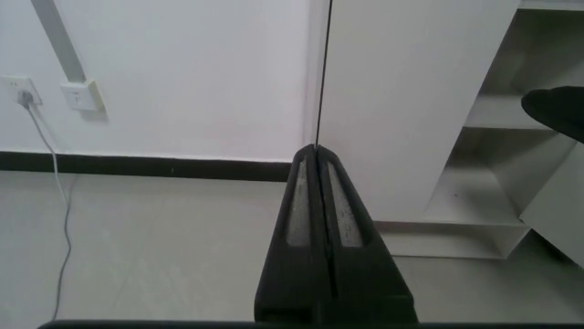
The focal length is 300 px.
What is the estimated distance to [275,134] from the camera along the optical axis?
74.7 centimetres

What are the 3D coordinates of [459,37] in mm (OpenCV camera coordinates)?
(220, -172, 383)

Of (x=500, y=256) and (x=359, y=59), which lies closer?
(x=359, y=59)

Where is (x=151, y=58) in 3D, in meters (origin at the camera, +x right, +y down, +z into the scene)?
(-0.304, -0.241, 0.642)

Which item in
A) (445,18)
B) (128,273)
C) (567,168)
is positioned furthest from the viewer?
(128,273)

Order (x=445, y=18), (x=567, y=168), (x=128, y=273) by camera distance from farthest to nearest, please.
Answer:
(x=128, y=273) > (x=567, y=168) > (x=445, y=18)

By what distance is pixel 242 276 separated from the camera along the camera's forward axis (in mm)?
631

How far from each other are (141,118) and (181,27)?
0.24 m

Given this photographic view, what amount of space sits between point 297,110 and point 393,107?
0.30 m

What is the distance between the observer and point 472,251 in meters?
0.71

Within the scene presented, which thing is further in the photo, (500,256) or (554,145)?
(500,256)

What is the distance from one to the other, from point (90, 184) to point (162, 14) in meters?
0.49

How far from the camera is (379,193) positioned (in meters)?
0.56

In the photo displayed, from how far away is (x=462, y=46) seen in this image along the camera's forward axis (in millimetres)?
390

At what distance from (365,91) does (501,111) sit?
33.6 cm

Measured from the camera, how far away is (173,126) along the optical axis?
73.3 centimetres

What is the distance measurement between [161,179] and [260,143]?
0.29 m

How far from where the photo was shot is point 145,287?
606 mm

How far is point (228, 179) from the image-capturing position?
81.1 cm

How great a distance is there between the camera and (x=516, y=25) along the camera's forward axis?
57.6 cm

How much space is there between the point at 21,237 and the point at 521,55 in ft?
3.83

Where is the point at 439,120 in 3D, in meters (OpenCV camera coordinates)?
(0.230, -0.077, 0.459)

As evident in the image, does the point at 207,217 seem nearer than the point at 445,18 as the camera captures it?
No
